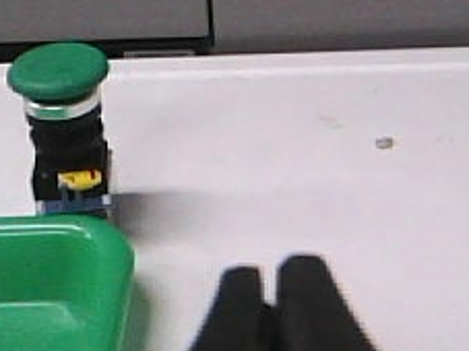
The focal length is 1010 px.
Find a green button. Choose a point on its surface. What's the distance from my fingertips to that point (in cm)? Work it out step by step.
Where the fingertips would meet: at (290, 339), depth ~ 11.7 cm
Green button: at (56, 73), depth ~ 38.8 cm
Forward = object depth - fingertip depth = 38.8 - 11.7 = 27.1 cm
Right of the fingertips ~ -8.2 cm
Down from the fingertips ~ -2.7 cm
Total distance = sqrt(forward**2 + right**2 + down**2) = sqrt(27.1**2 + (-8.2)**2 + (-2.7)**2) = 28.4 cm
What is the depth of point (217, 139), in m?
0.49
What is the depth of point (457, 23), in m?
0.56
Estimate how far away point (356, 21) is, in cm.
56.1
